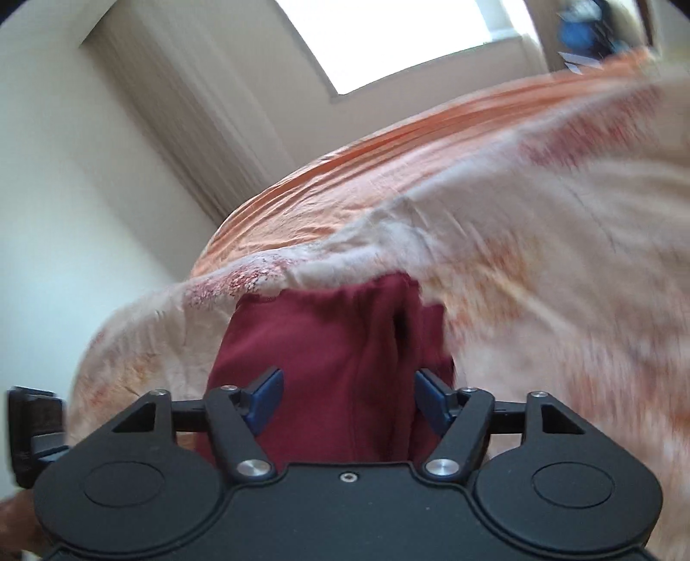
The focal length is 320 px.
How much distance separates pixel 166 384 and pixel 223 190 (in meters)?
2.251

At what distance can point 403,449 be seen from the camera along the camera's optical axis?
0.174m

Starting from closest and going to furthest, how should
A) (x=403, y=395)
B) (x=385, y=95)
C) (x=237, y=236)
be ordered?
(x=403, y=395)
(x=237, y=236)
(x=385, y=95)

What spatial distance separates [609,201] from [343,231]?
0.358m

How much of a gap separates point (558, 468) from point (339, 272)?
0.315 meters

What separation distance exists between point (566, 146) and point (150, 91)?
2.633 meters

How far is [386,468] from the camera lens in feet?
0.187

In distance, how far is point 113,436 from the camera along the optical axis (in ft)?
0.181

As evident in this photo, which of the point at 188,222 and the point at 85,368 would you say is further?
the point at 188,222

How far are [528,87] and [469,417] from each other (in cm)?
119.7

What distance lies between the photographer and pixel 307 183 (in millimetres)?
1061

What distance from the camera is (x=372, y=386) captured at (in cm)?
19.8

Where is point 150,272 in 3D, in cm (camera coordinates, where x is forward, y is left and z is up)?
(174.9, 125.2, 15.3)

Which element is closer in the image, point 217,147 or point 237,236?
point 237,236

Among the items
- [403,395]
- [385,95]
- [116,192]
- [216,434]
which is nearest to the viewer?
[216,434]

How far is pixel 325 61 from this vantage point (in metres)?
1.833

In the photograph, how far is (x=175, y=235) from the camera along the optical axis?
2034mm

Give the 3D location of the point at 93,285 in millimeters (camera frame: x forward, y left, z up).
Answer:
(1348, 1388, 62)

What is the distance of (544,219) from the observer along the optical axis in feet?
0.921

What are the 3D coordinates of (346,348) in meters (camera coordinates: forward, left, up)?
(0.236, 0.003, -0.038)

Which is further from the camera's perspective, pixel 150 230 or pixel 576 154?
pixel 150 230

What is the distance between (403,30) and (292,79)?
87.9 cm

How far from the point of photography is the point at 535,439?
0.201 ft
